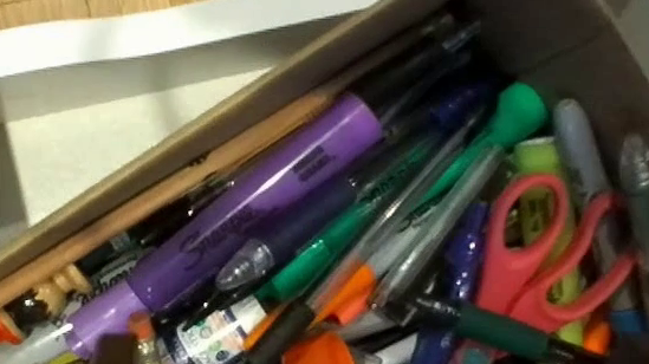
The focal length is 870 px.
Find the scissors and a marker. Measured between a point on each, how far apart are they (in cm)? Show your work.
Scissors: pixel (518, 278), depth ≈ 29.2 cm
Marker: pixel (365, 121), depth ≈ 26.7 cm
Offset in the image plane ≈ 7.4 cm
Depth offset = 29.2 - 26.7 = 2.5 cm
Total distance = sqrt(offset in the image plane^2 + depth offset^2) = sqrt(7.4^2 + 2.5^2) = 7.8 cm
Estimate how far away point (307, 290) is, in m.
0.283
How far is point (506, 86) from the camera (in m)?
0.308
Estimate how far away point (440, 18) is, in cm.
29.9
